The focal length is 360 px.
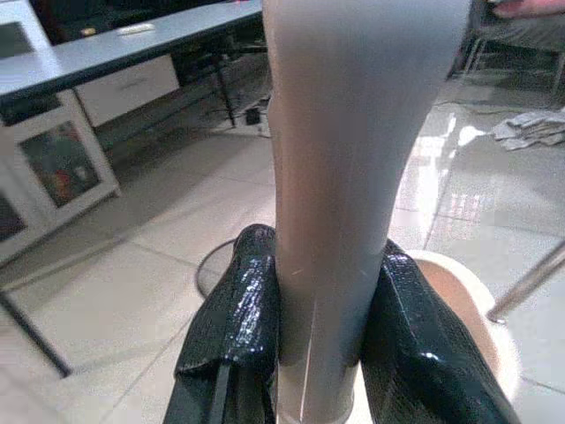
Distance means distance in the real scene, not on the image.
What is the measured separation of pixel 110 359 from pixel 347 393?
1.00m

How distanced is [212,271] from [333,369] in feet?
2.55

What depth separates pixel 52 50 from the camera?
114.4cm

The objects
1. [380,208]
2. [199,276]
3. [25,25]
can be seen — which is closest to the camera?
[380,208]

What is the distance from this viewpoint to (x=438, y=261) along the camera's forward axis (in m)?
0.42

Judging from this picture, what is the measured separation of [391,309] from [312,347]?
0.69 inches

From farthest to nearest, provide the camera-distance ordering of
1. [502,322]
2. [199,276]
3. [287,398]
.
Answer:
[199,276], [502,322], [287,398]

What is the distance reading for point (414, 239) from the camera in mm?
1103

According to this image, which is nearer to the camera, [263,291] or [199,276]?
[263,291]

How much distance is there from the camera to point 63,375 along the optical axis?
0.90 meters

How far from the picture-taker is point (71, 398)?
85.1cm

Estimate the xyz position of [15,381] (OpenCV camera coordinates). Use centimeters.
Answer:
(-69.0, 42.3, 91.4)

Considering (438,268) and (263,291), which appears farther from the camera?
(438,268)

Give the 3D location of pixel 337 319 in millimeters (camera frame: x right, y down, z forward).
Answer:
(10, 21, 72)

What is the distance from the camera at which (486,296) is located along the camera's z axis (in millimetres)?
379

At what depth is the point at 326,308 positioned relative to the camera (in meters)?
0.07

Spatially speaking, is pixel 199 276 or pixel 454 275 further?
pixel 199 276

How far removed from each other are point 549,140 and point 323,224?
5.756 ft

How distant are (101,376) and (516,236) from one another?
1.19 meters

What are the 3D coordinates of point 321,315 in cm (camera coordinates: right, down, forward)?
(0.7, 1.9, 6.9)

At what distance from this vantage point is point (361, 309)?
7.4cm

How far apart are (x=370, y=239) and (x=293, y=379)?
0.120 ft

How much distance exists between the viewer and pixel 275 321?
0.201ft
